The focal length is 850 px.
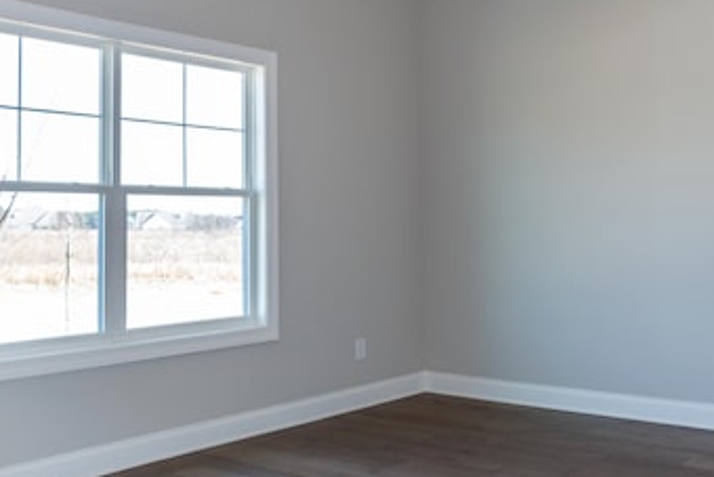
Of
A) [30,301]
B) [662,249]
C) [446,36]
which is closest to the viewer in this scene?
[30,301]

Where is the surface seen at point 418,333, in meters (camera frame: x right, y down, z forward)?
(0.43, 0.64, 5.80)

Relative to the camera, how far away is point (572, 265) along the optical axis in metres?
5.06

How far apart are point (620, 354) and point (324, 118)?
7.29 ft

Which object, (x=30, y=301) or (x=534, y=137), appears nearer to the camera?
(x=30, y=301)

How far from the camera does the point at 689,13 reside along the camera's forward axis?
14.8 feet

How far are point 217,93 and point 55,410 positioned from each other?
1.76 meters

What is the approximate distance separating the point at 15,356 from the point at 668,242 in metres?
3.31

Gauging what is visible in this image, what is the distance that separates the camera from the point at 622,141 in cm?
483

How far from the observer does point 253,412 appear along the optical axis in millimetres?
4718

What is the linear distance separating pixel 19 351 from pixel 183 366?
0.83 metres

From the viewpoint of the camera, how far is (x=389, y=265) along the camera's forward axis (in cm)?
557

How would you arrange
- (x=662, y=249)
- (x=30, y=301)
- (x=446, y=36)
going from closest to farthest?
(x=30, y=301)
(x=662, y=249)
(x=446, y=36)

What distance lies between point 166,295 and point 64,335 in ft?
1.84

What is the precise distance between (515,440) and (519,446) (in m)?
0.13

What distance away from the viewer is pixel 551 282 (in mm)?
5165

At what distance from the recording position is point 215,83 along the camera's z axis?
15.1 feet

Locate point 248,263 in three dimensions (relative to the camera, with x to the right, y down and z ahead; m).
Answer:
(-0.59, 0.13, 4.82)

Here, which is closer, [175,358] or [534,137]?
[175,358]

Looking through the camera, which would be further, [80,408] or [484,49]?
[484,49]

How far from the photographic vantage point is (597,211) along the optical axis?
16.2 ft

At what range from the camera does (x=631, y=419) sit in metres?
4.79

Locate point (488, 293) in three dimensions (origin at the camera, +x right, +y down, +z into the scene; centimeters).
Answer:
(85, 35, 549)
